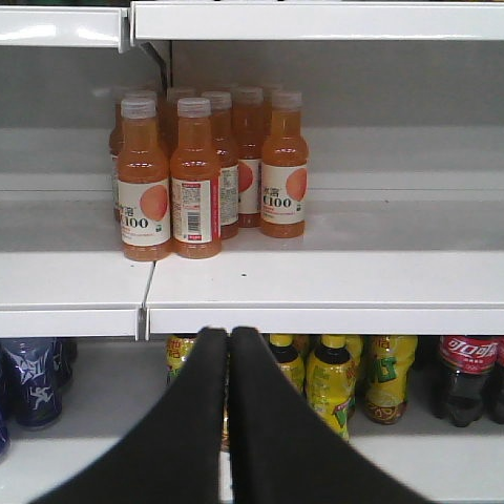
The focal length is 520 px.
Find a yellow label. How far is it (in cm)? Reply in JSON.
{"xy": [331, 382], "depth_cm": 69.0}
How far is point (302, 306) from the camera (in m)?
0.576
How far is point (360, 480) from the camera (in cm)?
6.3
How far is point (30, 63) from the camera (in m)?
0.798
